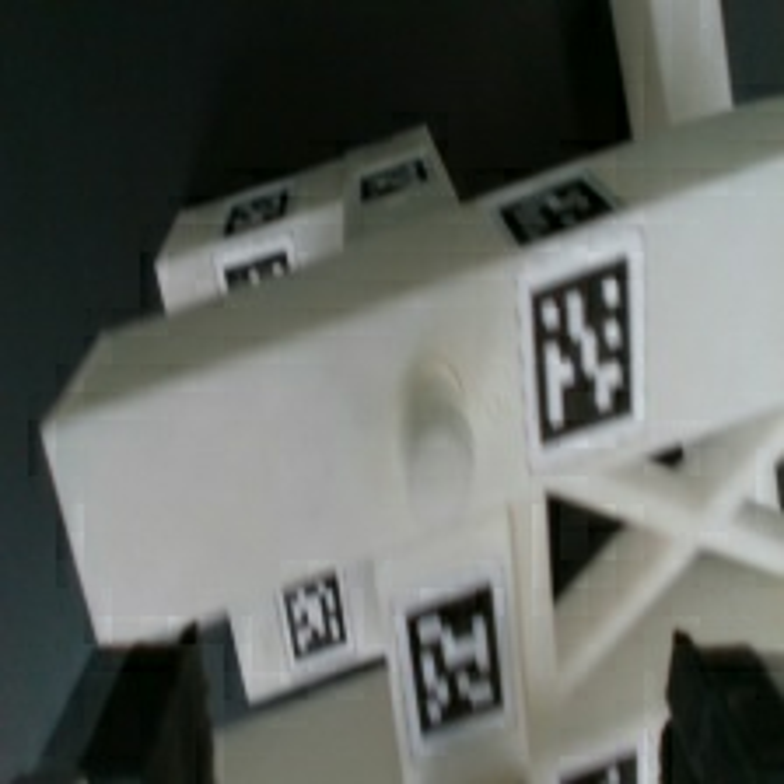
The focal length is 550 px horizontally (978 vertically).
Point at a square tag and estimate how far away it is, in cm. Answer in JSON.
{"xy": [582, 309], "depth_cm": 11.0}
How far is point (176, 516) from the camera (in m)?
0.113
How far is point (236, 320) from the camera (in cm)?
11.9
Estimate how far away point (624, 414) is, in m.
0.116
